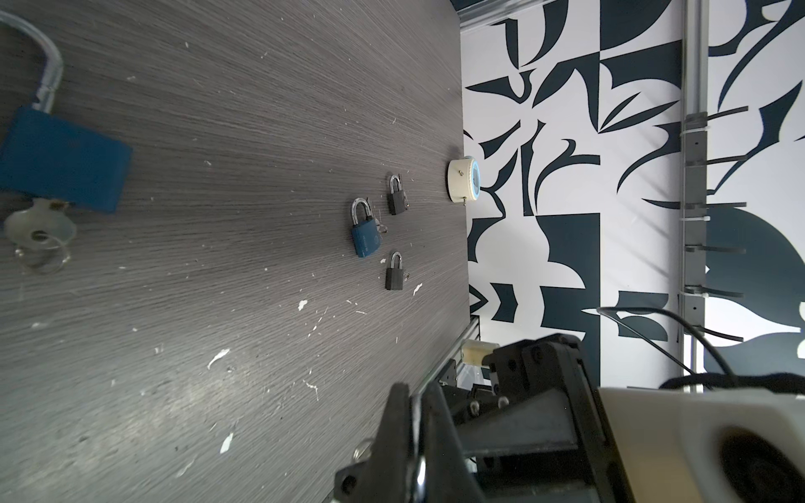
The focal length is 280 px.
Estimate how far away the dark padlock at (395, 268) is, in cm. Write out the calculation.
True span: about 5.1 cm
Opposite edges: (394, 289), (396, 252)
Span in the image = sqrt((396 - 394)^2 + (289 - 252)^2) = 37 px
Distance from the camera = focal length * true span / span in the image = 280 * 5.1 / 37 = 38.6 cm
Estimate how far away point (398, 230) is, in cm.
42.0
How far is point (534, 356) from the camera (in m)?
0.144
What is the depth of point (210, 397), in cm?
19.6
